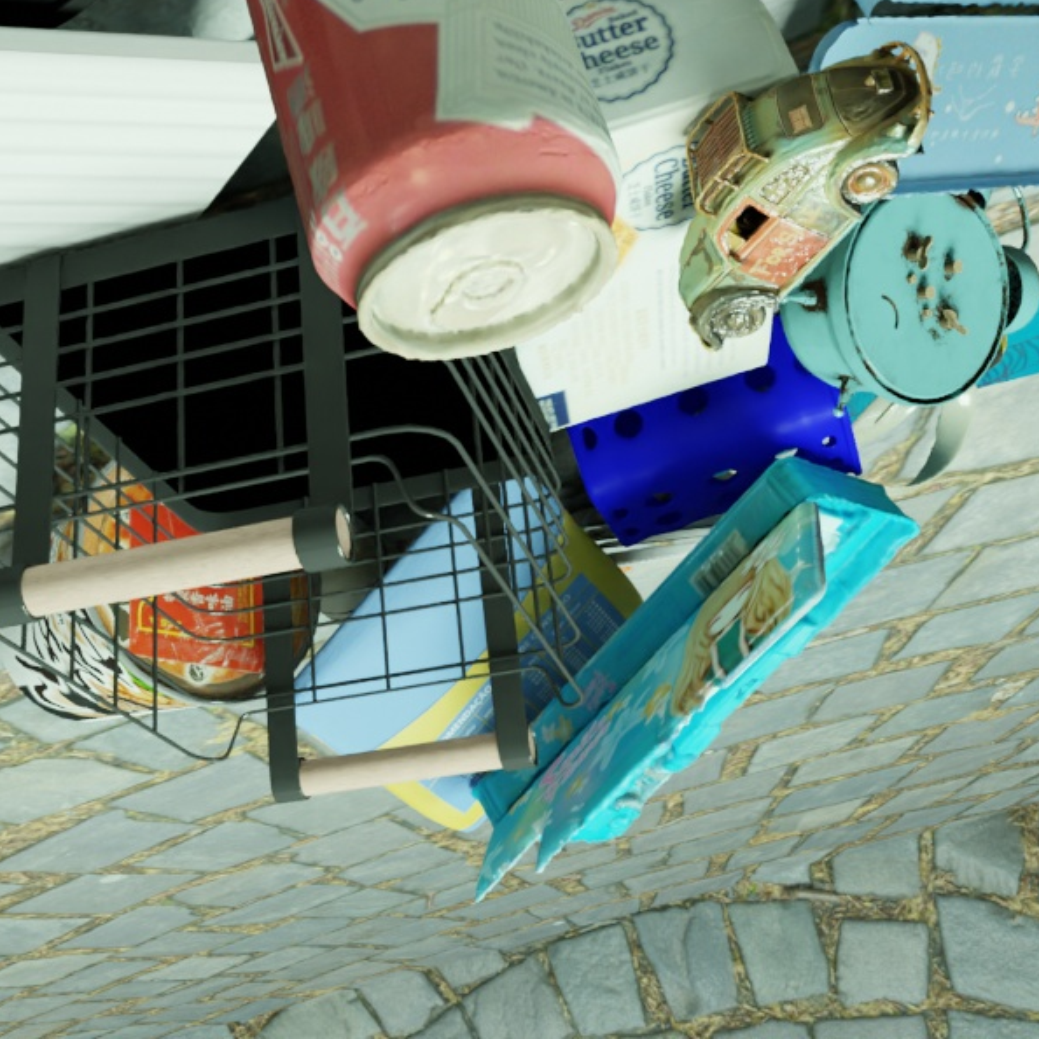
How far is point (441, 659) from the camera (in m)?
0.716
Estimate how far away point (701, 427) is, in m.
0.682
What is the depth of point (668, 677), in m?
0.666
